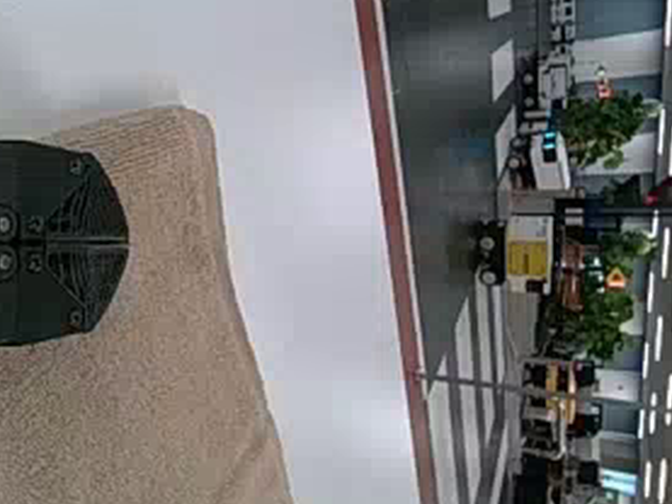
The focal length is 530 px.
What's the camera depth reading for the towel @ x=154, y=415? Use m.
=> approximately 0.25 meters
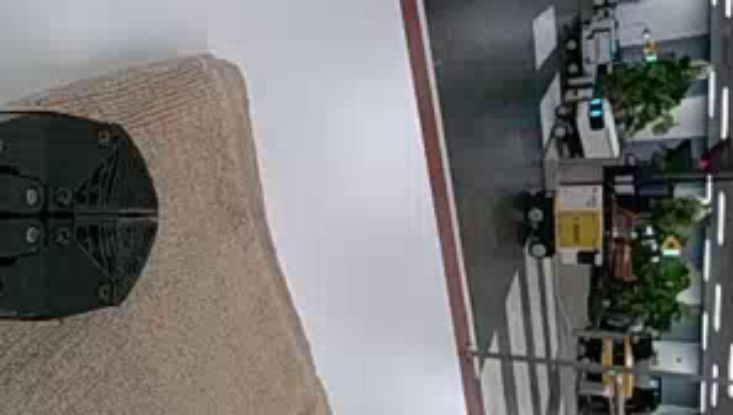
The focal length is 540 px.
What's the camera depth reading for pixel x=489, y=300? Use m.
=> approximately 3.99 meters
